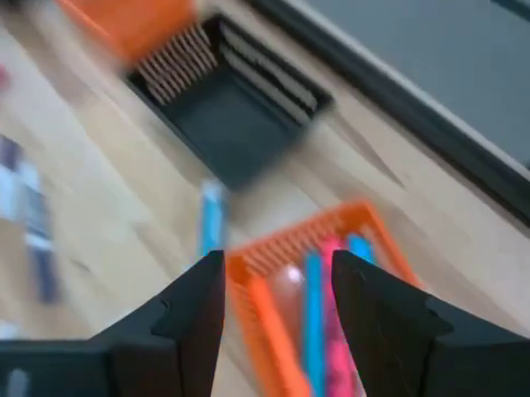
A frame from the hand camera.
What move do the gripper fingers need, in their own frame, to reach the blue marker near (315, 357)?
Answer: 3.7cm to the right, 12.8cm down, 9.2cm forward.
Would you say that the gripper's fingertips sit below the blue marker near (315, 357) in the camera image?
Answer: No.
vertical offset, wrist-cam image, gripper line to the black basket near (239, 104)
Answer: 2.0cm up.
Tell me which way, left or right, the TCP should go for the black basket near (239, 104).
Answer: Left.
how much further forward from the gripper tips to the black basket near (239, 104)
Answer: Approximately 27.0cm.
